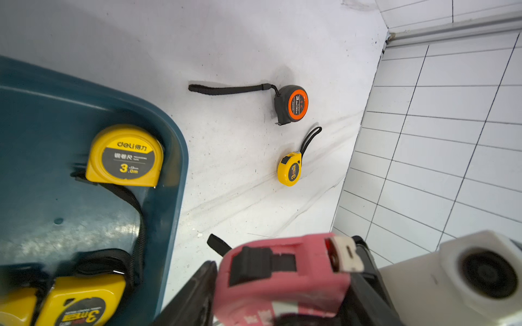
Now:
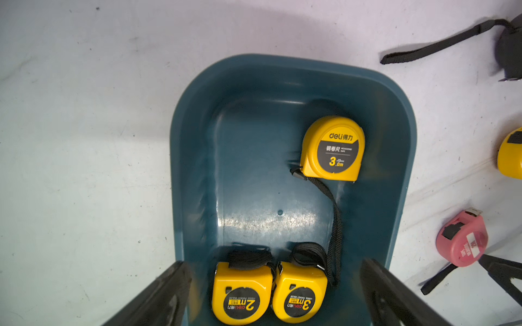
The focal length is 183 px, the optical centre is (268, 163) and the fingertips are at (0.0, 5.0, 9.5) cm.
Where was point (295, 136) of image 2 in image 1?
[85, 138]
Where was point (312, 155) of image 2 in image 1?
[96, 161]
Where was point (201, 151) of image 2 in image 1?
out of view
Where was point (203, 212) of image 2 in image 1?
out of view
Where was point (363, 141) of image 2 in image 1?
[161, 152]
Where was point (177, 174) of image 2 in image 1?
out of view
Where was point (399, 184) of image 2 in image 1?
[176, 194]
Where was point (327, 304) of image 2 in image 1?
[127, 307]
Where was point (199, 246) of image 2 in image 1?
out of view
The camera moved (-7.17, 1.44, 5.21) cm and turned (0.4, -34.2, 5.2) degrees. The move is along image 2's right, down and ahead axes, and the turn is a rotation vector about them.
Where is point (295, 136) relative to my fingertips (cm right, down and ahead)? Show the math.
In image 1: (85, 138)
Lens distortion: small
Corrected for the turn = (85, 138) rotated by (-0.4, 34.2, -5.2) degrees = (232, 154)
Shift in x = 232 - 295 = -63 px
Pixels from centre = 232 - 268 = -36 px
Depth = (focal length · move right - pixels from centre · move ahead) / shift = (183 · (-7.17) - (-36) · 5.21) / (-63) = (-1312.11 - (-187.56)) / (-63) = -1124.55 / (-63) = 17.8 cm
Right of the camera = (x - centre x) · depth / focal length = (295 - 268) · 17.8 / 183 = 2.6 cm
Down from the camera = (y - centre y) · depth / focal length = (136 - 163) · 17.8 / 183 = -2.6 cm
Offset = (right, down, depth) - fingertips = (2.6, -2.6, 17.8) - (0.0, 5.0, 9.5) = (2.6, -7.6, 8.3) cm
Would the fingertips close on that exact spot? no
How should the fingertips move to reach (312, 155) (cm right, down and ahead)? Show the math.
In image 1: (96, 161)
Lens distortion: small
Corrected for the turn = (96, 161) rotated by (-0.4, 34.2, -5.2) degrees = (239, 170)
Shift in x = 239 - 312 = -73 px
Pixels from centre = 239 - 268 = -29 px
Depth = (focal length · move right - pixels from centre · move ahead) / shift = (183 · (-7.17) - (-29) · 5.21) / (-73) = (-1312.11 - (-151.09)) / (-73) = -1161.02 / (-73) = 15.9 cm
Right of the camera = (x - centre x) · depth / focal length = (312 - 268) · 15.9 / 183 = 3.8 cm
Down from the camera = (y - centre y) · depth / focal length = (155 - 163) · 15.9 / 183 = -0.7 cm
Offset = (right, down, depth) - fingertips = (3.8, -0.7, 15.9) - (0.0, 5.0, 9.5) = (3.8, -5.7, 6.4) cm
Would the fingertips close on that exact spot? no
